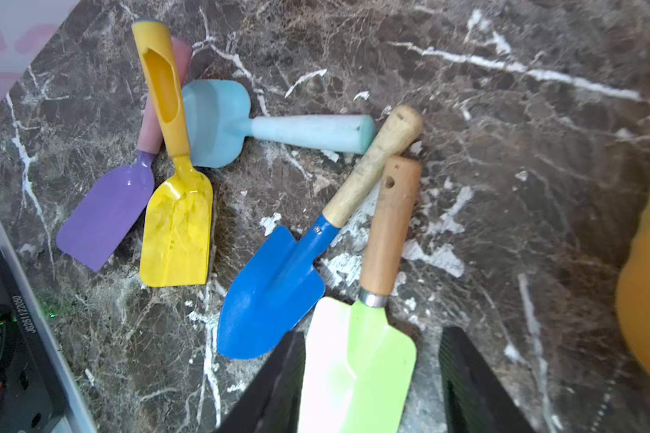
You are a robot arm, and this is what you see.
Q1. How far are the fingers' ends from the yellow plastic shovel seen at <176, 238>?
[1] 23.0 cm [2] 11.6 cm
A1. [1] 23.0 cm

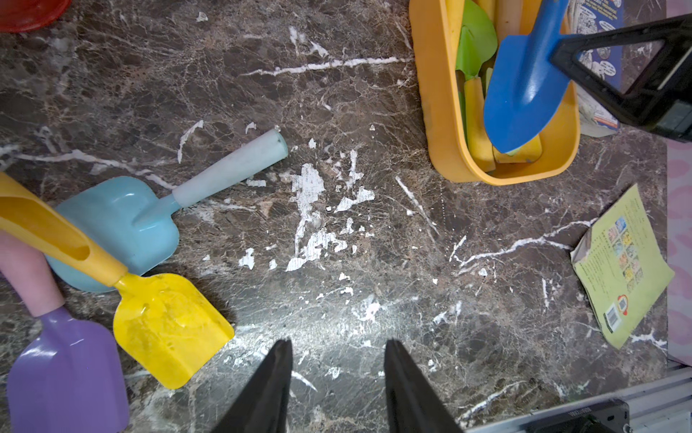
Q2. How far are the fingers' ends from the pale blue shovel seen at <119, 211>?
[1] 3.0 cm [2] 11.1 cm [3] 5.7 cm [4] 21.4 cm
A2. [4] 21.4 cm

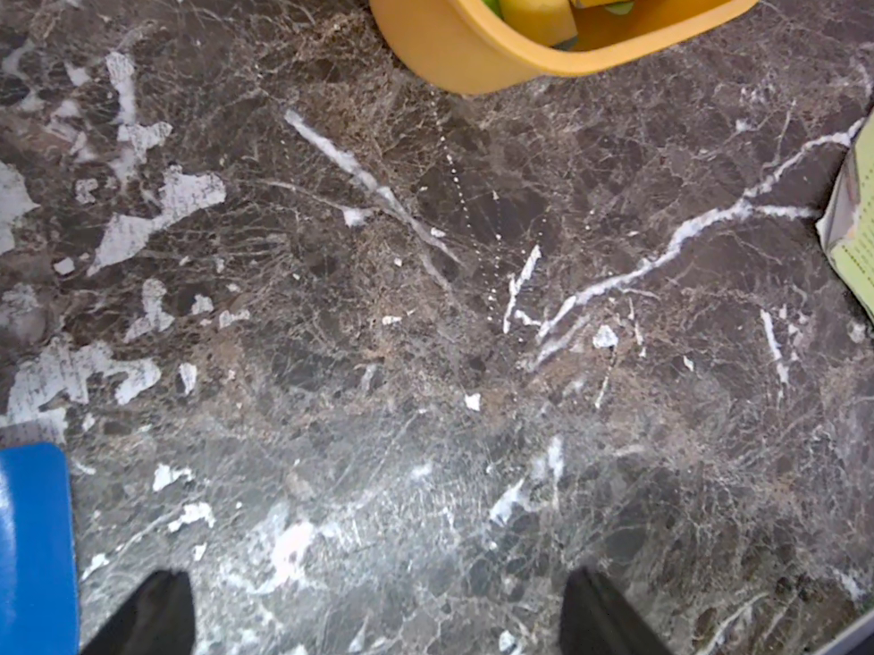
Q3. How far are the fingers' ends from the storage box seen at <463, 50>?
[1] 15.0 cm [2] 51.8 cm [3] 27.9 cm [4] 96.3 cm
A3. [1] 15.0 cm

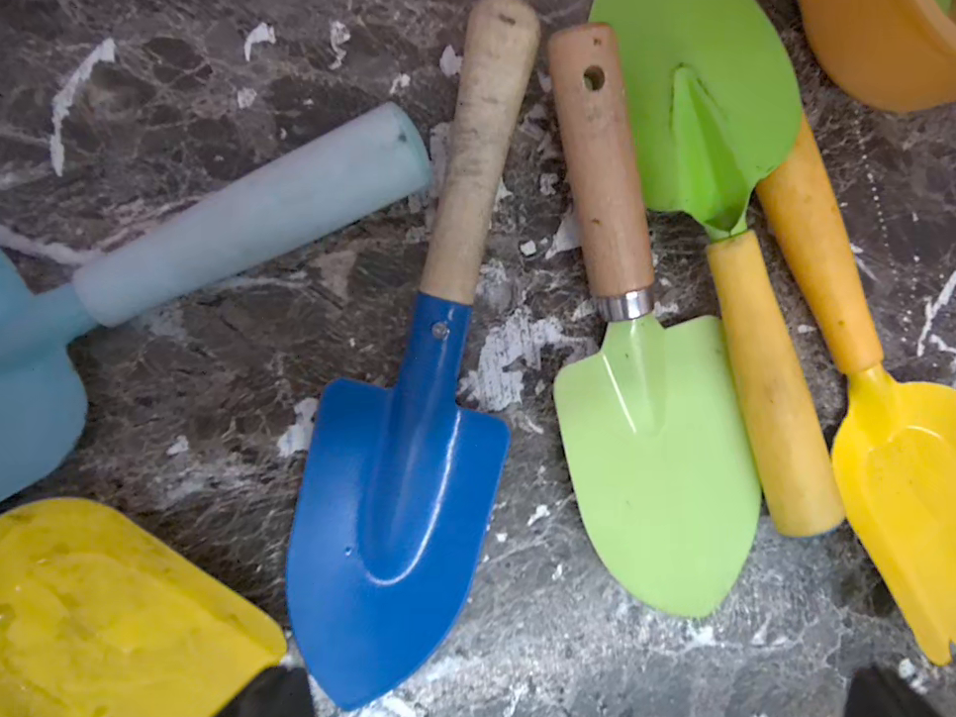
Q4. How far are the fingers' ends from the yellow scoop seen at <79, 652>?
[1] 17.9 cm [2] 30.0 cm
A4. [1] 17.9 cm

